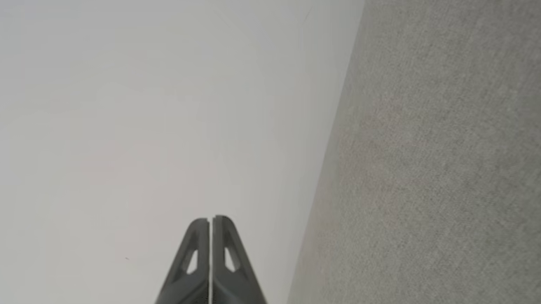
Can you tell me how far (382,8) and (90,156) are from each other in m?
0.459

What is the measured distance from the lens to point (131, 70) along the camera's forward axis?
0.501m

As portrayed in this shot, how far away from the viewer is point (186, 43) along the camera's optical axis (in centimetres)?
51.4

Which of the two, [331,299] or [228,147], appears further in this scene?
[228,147]

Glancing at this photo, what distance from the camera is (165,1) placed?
1.594ft

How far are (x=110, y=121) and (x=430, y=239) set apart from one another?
465 mm

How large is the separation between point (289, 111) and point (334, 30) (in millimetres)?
139

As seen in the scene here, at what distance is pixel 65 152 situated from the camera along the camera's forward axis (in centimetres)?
51.7

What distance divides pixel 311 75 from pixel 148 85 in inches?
10.27

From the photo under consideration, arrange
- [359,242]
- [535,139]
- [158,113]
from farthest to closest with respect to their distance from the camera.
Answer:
[158,113] → [359,242] → [535,139]

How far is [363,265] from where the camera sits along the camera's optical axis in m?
0.311

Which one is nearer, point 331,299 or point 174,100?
point 331,299

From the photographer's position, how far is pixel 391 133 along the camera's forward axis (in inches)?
11.21

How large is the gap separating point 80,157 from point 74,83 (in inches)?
4.79

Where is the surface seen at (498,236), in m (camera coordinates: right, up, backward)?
(0.107, -0.040, -0.181)

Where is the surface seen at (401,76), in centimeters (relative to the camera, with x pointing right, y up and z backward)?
(9.5, 5.5, -28.0)

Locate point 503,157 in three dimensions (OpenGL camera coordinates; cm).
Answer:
(10.8, -0.3, -18.2)

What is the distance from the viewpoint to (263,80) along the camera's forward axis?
22.07 inches

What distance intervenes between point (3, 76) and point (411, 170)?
1.807 feet

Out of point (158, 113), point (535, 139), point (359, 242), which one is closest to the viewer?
point (535, 139)

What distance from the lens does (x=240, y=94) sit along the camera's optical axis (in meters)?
0.559

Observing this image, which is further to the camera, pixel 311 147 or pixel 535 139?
pixel 311 147

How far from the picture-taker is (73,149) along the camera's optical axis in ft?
1.701
